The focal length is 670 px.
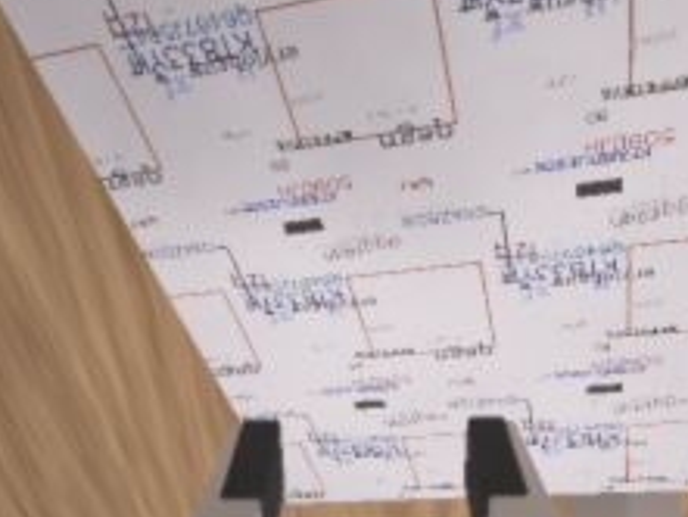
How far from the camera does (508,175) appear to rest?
0.168 metres

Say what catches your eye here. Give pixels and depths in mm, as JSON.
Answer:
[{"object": "book", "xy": [431, 51], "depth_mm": 150}]

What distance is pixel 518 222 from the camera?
0.578ft

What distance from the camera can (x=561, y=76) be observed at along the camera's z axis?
149 millimetres

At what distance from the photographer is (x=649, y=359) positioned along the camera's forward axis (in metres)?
0.202
